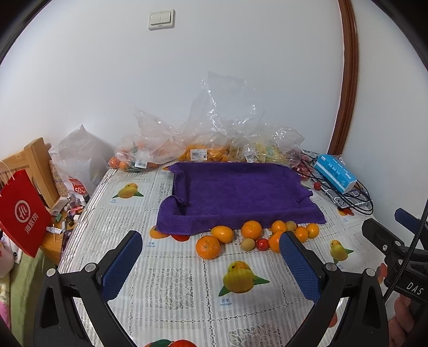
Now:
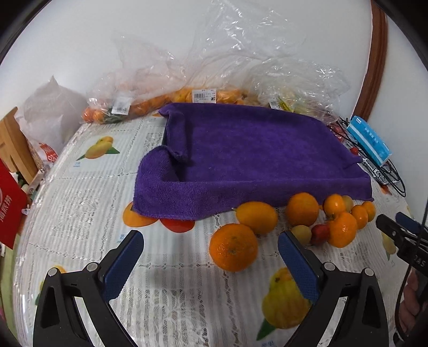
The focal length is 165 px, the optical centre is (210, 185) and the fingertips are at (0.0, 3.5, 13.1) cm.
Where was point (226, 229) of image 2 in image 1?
[203, 237]
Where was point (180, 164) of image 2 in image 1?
[182, 206]
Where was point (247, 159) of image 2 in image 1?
[223, 201]
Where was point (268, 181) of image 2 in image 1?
[234, 215]
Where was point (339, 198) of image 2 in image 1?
[281, 223]
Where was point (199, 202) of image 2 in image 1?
[192, 225]
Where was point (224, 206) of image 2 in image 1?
[205, 228]
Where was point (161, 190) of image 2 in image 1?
[172, 219]
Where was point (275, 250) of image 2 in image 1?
[233, 252]
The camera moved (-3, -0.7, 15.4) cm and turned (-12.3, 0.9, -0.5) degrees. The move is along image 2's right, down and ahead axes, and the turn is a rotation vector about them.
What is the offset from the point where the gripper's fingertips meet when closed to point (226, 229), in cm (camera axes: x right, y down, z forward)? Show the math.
Same point in image 1: (203, 237)
Lens distortion: too large to triangulate
Depth by eye ≈ 13.3 cm
Right of the camera = (x - centre x) · depth / focal length = (226 - 210) · 13.3 / 165 = 1.3 cm
Down from the camera = (y - centre y) · depth / focal length = (229 - 185) · 13.3 / 165 = 3.5 cm
From the fingertips = (right, down, depth) - fingertips = (1.3, 3.5, 13.3) - (0.0, 3.5, 13.1) = (1.3, 0.0, 0.2) cm
Would closing now pinch that exact spot? yes
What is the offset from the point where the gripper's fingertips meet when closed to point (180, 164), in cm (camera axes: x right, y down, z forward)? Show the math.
Same point in image 1: (182, 206)
Lens distortion: small
Without the rotation = (182, 206) rotated by (12.3, -0.9, 0.5) degrees = (179, 170)
Disparity in y = 170 - 164 = 6 px, too small to triangulate
Depth by eye ≈ 20.0 cm
Right of the camera ≈ -3.8 cm
Down from the camera ≈ -2.6 cm
From the fingertips = (right, down, depth) - fingertips = (-3.8, -2.6, 20.0) - (0.0, 3.5, 13.1) = (-3.8, -6.1, 6.9) cm
Would closing now pinch that exact spot? no
